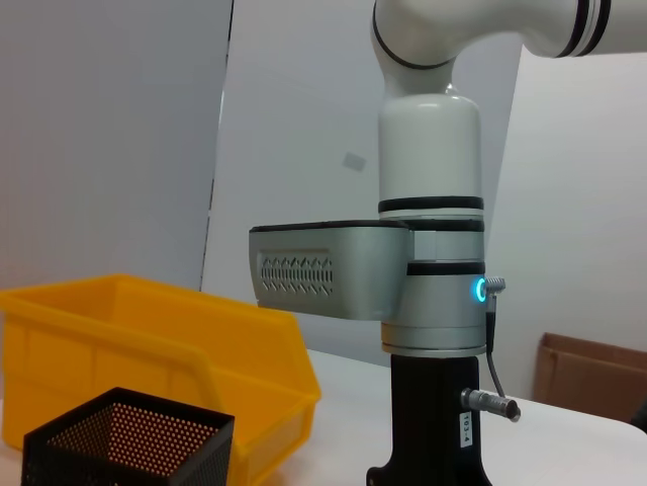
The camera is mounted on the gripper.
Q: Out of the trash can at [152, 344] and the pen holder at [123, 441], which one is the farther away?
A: trash can
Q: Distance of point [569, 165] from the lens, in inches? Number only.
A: 91.7
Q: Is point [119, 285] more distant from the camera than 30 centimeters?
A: Yes
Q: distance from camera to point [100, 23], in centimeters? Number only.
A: 60.5
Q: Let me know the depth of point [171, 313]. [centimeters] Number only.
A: 54.8
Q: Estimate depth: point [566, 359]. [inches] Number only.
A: 98.2
